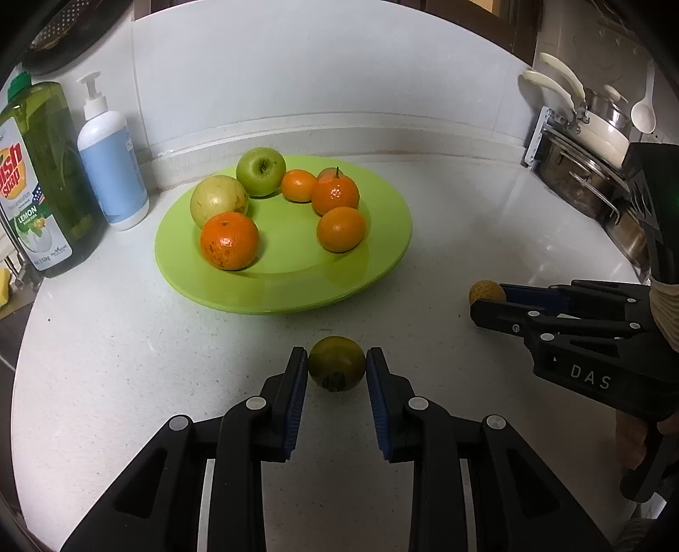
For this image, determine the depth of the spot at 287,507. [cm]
9.0 cm or so.
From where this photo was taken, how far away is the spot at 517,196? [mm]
It's roughly 320 mm from the lens.
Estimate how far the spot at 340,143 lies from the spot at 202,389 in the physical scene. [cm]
Around 33.3 cm.
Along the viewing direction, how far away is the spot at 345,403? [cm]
Around 12.8 cm.
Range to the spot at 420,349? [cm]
Close to 15.1 cm.
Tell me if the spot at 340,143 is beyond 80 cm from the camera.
no
